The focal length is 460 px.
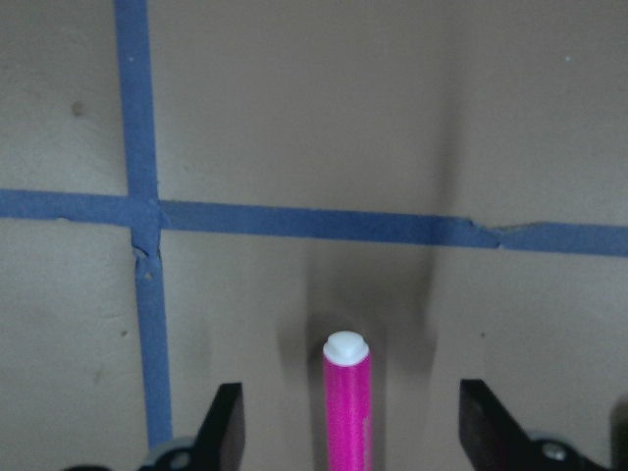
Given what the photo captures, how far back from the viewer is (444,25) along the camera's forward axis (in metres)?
0.13

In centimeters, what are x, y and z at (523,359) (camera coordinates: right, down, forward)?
(7.2, 4.3, 15.8)

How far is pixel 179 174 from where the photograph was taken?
147 millimetres

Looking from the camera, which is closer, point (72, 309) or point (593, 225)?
point (593, 225)

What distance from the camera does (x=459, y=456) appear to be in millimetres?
172

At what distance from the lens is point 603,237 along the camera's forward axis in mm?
144

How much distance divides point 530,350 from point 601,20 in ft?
0.34

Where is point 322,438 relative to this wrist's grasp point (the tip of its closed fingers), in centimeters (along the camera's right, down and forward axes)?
(-0.9, 2.0, 1.4)

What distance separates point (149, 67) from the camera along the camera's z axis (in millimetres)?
138

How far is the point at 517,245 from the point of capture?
0.15m

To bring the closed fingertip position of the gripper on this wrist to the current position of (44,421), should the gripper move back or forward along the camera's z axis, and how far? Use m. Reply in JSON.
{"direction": "forward", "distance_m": 0.021}

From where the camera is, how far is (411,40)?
0.13m

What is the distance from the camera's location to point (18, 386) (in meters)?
0.18

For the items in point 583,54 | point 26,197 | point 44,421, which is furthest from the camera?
point 44,421

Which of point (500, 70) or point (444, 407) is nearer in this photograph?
point (500, 70)

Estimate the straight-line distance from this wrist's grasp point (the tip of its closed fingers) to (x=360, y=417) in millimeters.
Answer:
8

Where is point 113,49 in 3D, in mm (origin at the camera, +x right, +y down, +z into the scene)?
(-61, -56, 138)

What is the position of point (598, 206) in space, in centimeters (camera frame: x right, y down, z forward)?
(8.8, -0.9, 14.2)

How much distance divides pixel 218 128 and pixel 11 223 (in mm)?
81

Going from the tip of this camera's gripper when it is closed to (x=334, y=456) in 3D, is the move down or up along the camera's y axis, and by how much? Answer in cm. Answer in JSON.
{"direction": "down", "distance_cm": 2.5}

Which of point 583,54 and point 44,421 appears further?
point 44,421

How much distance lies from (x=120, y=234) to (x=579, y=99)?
150mm

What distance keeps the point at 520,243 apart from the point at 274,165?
0.08m

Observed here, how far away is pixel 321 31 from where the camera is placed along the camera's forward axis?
0.13m

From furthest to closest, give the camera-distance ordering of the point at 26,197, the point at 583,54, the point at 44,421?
the point at 44,421
the point at 26,197
the point at 583,54

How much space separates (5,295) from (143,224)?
0.06 m

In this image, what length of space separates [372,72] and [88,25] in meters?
0.09
